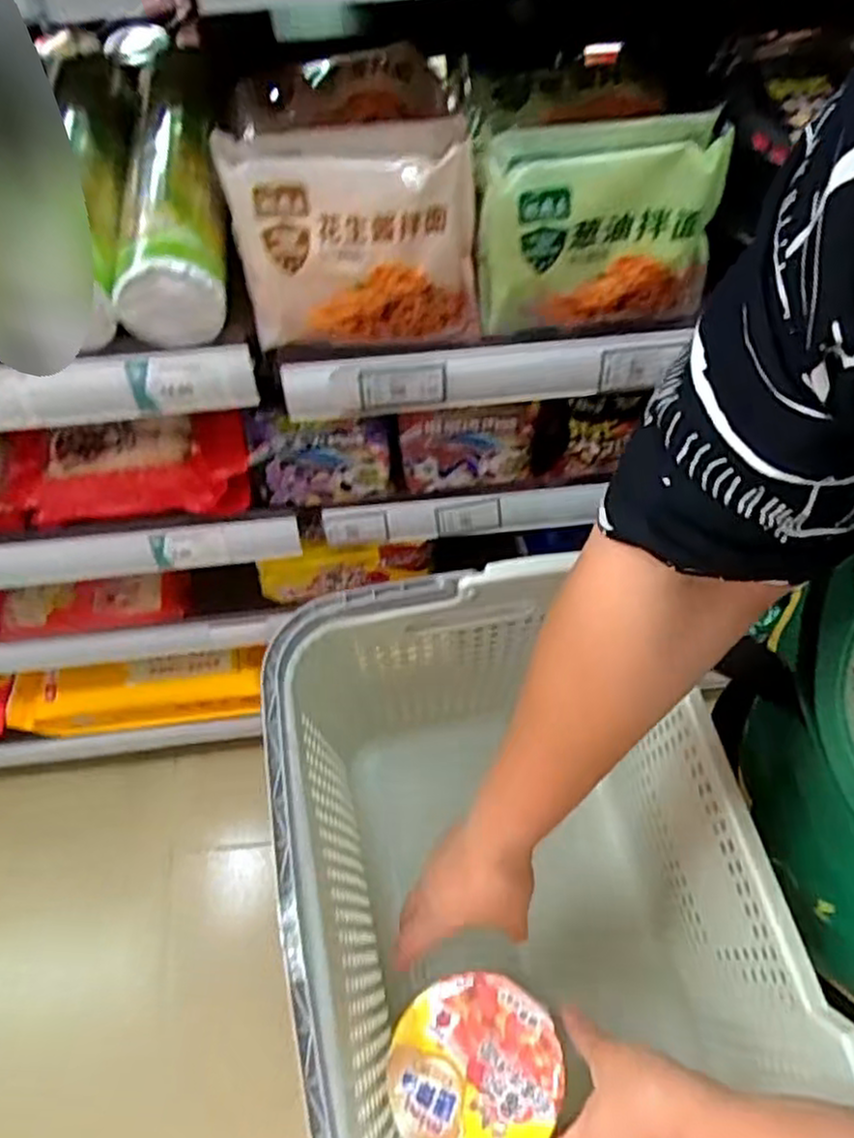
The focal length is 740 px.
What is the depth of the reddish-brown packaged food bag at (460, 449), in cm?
65.0
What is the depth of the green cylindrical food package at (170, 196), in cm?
49.9
